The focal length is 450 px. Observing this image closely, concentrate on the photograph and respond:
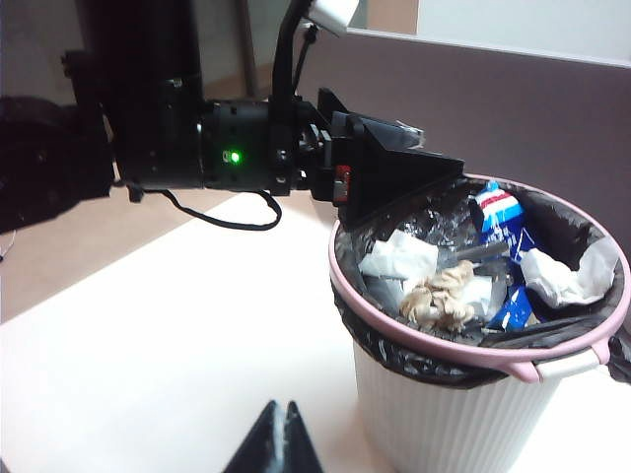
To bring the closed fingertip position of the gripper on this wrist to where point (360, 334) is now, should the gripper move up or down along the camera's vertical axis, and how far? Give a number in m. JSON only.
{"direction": "down", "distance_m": 0.039}

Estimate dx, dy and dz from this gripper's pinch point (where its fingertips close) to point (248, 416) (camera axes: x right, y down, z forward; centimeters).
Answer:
(-8.0, 18.7, 46.0)

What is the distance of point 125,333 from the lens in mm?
682

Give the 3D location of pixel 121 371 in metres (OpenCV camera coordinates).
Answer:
(-0.276, 0.188, 0.623)

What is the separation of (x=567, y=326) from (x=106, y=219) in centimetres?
242.2

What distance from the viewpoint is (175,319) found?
2.292 feet

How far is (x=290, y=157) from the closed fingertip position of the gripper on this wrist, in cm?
18.7

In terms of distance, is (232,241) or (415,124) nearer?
(415,124)

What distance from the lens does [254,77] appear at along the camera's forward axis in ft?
12.172

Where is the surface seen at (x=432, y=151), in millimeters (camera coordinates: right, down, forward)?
(185, -140, 747)

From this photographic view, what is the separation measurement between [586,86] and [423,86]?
227 mm

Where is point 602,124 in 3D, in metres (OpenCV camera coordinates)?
(0.356, -0.140, 0.569)

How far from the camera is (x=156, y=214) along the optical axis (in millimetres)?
2377

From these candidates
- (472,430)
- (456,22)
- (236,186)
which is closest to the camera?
(236,186)

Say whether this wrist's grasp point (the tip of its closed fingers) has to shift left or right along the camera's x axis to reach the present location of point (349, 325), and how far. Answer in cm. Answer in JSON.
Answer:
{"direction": "right", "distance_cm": 3.1}

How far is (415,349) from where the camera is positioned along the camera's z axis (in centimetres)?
31.8

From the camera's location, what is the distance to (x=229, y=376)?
605mm

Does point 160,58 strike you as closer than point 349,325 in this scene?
Yes

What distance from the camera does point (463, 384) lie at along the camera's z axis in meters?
0.313

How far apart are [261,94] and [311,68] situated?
10.360 feet

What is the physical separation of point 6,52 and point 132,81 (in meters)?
2.626

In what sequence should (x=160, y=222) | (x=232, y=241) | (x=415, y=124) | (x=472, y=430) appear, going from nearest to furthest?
(x=472, y=430)
(x=415, y=124)
(x=232, y=241)
(x=160, y=222)

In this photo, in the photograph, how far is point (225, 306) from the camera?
0.717m

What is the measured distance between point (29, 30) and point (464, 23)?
2.154m

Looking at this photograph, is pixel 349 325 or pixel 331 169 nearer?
pixel 331 169

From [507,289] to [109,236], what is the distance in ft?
7.238

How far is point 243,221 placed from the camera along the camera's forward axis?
0.926 metres
